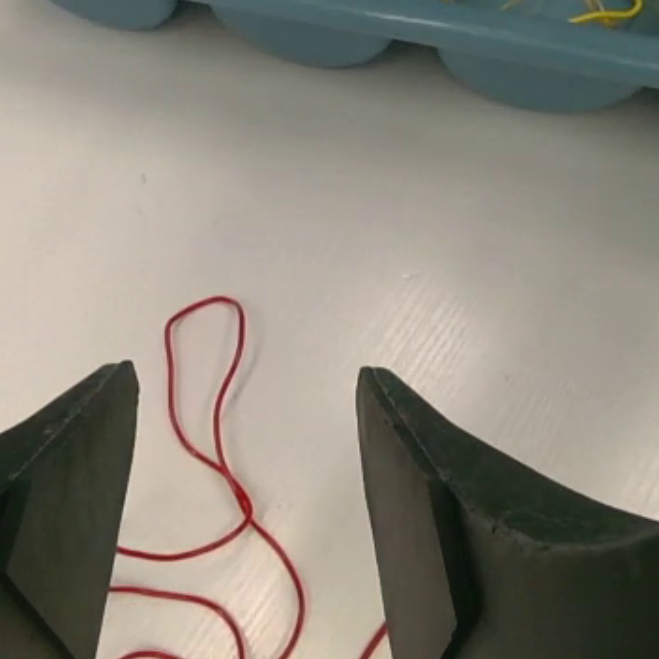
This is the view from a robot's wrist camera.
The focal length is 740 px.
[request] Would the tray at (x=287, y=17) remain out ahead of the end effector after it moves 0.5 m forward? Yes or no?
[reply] No.
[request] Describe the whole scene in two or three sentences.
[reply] A thin red cord lies in loose loops on a pale, shiny tabletop, between and around two dark gripper fingers. Along the top edge is part of a blue plastic tray with rounded compartments, with some yellow strands in it at the right.
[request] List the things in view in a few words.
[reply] Red cord, blue tray, yellow strands, gripper fingers, pale tabletop
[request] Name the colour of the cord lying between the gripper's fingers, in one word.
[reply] Red
